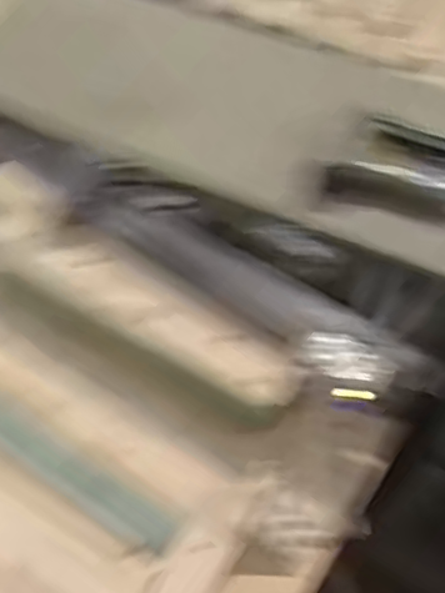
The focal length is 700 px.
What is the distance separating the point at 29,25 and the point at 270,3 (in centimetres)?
35.6

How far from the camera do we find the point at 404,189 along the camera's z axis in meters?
0.778

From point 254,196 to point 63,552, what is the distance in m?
0.450

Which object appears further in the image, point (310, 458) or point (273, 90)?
point (273, 90)

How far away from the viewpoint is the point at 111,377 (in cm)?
77.5

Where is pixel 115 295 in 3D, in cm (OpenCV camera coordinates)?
(-11.9, -0.1, 76.7)

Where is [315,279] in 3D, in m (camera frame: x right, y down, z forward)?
(0.106, -0.019, 0.812)

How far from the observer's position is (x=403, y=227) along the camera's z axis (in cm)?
77.6

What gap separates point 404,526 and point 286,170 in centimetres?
98.1

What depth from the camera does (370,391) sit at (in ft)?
2.241

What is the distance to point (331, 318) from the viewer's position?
752 millimetres

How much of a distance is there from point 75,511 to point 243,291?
0.956ft

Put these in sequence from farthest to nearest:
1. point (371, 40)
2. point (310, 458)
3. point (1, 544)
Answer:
point (371, 40)
point (310, 458)
point (1, 544)

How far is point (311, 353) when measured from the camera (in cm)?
70.6

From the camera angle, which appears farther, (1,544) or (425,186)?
(425,186)

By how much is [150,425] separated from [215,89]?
1.347 ft

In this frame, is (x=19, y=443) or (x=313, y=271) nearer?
(x=19, y=443)

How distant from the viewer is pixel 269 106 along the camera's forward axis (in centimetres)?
83.1

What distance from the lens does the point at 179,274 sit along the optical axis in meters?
0.778

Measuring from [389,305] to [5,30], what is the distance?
1.999 feet

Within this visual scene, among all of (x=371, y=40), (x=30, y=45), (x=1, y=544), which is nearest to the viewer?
(x=1, y=544)

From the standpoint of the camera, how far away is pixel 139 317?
0.755 meters

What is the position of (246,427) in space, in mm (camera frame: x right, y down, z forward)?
(26, 142, 751)
